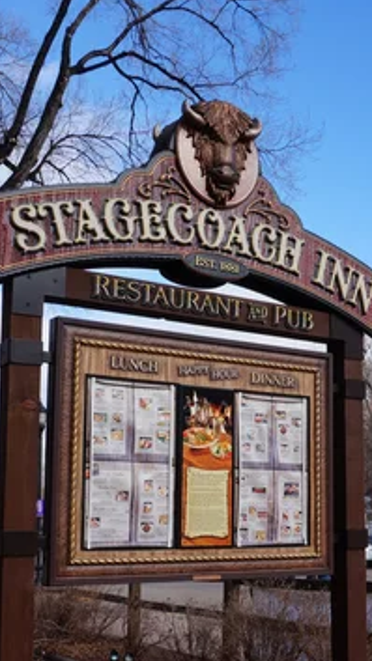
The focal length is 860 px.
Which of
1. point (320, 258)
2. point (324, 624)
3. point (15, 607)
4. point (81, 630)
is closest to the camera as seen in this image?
point (15, 607)

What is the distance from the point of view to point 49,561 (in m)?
3.76

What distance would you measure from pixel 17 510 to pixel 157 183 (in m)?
1.84

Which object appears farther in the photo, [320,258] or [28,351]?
[320,258]

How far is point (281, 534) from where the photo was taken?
4.67m

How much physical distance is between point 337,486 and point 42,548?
1887mm

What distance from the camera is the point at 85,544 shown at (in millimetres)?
3908

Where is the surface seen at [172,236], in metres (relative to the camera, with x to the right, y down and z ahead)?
(-0.07, -0.48, 4.48)

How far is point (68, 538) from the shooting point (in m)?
3.85

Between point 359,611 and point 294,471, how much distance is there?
0.88 metres

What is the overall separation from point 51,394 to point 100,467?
42 centimetres

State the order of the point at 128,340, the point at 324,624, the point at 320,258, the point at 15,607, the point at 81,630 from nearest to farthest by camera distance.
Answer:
the point at 15,607
the point at 128,340
the point at 320,258
the point at 324,624
the point at 81,630

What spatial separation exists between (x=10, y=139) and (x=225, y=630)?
9.38 meters

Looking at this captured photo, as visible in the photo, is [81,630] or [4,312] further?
[81,630]

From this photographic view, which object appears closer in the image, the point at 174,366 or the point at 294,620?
the point at 174,366

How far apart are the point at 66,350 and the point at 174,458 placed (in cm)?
81

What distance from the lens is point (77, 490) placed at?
394 cm

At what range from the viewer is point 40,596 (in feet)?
31.4

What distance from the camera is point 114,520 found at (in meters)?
4.04

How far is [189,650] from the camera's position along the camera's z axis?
7.47m

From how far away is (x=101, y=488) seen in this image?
4032 mm

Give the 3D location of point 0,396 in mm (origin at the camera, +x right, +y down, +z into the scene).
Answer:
(-807, 290, 3763)

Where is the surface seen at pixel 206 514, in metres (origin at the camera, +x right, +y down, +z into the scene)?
(0.11, 0.95, 4.41)
